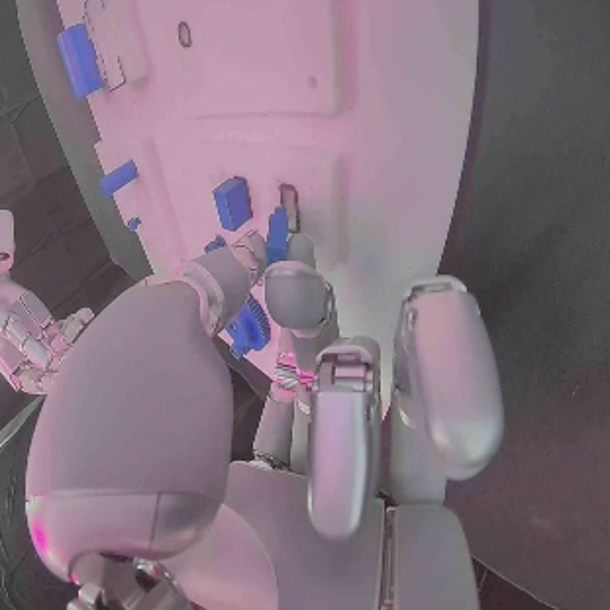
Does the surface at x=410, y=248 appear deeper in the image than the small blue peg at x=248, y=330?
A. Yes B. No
B.
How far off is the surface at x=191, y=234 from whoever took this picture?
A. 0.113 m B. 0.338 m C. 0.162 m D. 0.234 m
D.
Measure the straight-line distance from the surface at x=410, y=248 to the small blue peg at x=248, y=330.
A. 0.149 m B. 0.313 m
A.
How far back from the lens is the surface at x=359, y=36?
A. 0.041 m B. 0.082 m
B.
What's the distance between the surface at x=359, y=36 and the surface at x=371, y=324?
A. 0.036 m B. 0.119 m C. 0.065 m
B.
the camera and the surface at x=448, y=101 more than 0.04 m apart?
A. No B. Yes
B.
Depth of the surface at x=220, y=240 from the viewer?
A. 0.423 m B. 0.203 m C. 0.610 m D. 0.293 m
B.
